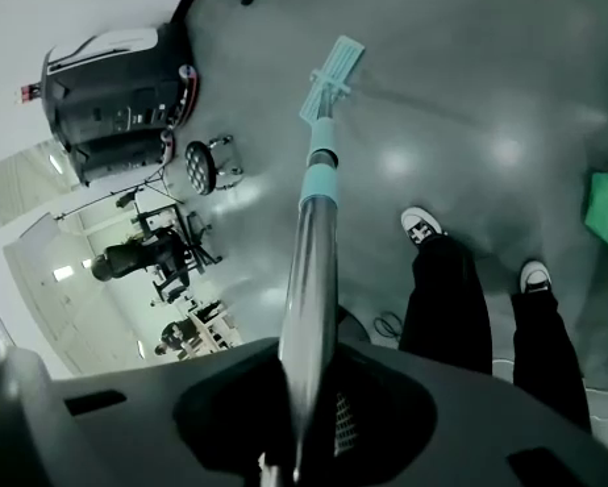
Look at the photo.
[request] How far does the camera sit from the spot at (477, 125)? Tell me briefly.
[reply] Seen from the camera, the spot at (477, 125) lies at a depth of 39.3 cm.
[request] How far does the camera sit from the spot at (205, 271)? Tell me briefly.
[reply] Seen from the camera, the spot at (205, 271) lies at a depth of 271.3 cm.
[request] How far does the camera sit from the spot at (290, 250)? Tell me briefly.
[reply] Seen from the camera, the spot at (290, 250) lies at a depth of 117.5 cm.
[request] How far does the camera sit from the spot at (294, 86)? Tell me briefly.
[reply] Seen from the camera, the spot at (294, 86) lies at a depth of 69.9 cm.
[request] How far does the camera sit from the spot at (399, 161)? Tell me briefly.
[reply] Seen from the camera, the spot at (399, 161) lies at a depth of 58.7 cm.
